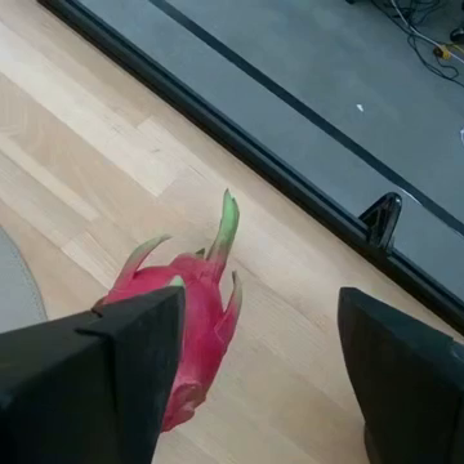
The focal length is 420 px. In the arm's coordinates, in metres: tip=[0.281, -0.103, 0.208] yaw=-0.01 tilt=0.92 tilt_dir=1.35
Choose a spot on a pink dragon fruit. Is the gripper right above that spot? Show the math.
Pink dragon fruit: pixel (193, 271)
Going straight down, the gripper lands at: (159, 408)
Error right in the picture ~ 0.005 m
Error up in the picture ~ 0.070 m
Picture right, in the arm's axes = (cos(yaw), sin(yaw)) = (cos(-0.01), sin(-0.01)) = (1.000, -0.010)
Picture up, in the arm's axes = (-sin(yaw), cos(yaw)) = (0.010, 1.000)
Move = error right * picture right + error up * picture up = 0.005 * (1.000, -0.010) + 0.070 * (0.010, 1.000) = (0.006, 0.070) m
Goal = tip + move = (0.281, -0.103) + (0.006, 0.070) = (0.287, -0.033) m
Length of the move = sqrt(0.006**2 + 0.070**2) = 0.070 m
Lined up (within 0.02 m)? 0.070 >= 0.02, so no
